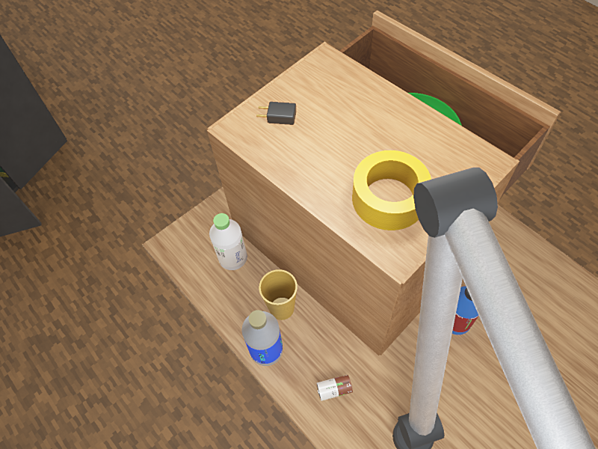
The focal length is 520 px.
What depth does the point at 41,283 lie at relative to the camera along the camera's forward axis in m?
2.096

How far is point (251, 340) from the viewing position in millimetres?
915

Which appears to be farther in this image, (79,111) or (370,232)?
(79,111)

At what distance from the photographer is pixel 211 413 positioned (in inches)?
71.24

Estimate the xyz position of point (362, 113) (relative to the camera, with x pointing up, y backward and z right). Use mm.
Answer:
(192, -905, 111)

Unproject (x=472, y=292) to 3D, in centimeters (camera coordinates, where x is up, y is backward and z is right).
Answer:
(-6.0, -45.6, 15.2)

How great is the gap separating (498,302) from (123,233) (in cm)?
198.5

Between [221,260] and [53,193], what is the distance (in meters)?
1.556

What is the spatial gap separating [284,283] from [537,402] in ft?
2.169

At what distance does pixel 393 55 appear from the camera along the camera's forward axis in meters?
1.079

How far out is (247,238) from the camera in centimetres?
115.8

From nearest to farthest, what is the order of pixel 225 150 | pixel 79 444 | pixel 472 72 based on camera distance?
pixel 225 150
pixel 472 72
pixel 79 444

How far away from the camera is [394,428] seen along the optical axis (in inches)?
36.66

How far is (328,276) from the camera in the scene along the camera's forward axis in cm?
93.2

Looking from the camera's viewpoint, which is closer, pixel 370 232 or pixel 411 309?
pixel 370 232

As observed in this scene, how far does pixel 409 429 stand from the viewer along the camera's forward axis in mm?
828

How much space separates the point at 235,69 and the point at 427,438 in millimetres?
2245

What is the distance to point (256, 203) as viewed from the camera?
959 millimetres

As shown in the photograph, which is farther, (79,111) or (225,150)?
(79,111)

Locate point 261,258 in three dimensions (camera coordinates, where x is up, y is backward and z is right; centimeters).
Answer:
(-7.4, -114.0, -8.1)

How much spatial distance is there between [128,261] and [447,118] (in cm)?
159.7

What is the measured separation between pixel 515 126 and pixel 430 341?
0.526 m

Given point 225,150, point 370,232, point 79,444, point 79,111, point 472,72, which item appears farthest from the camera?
point 79,111
